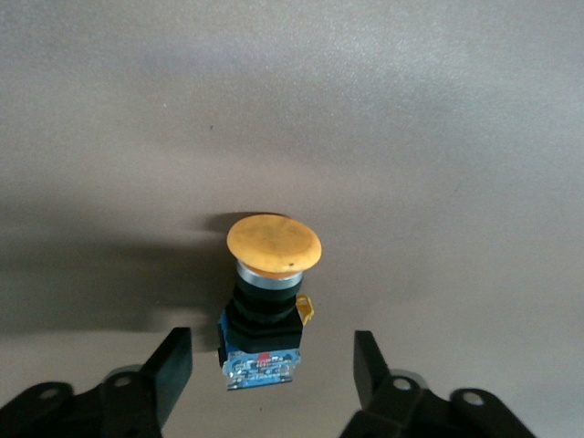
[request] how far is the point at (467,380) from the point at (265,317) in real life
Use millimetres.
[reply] 200 millimeters
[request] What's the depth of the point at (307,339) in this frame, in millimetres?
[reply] 198 millimeters
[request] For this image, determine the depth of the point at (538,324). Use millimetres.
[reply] 255 millimeters
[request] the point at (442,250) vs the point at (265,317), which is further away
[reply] the point at (442,250)
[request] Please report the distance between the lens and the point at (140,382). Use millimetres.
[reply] 111 millimeters
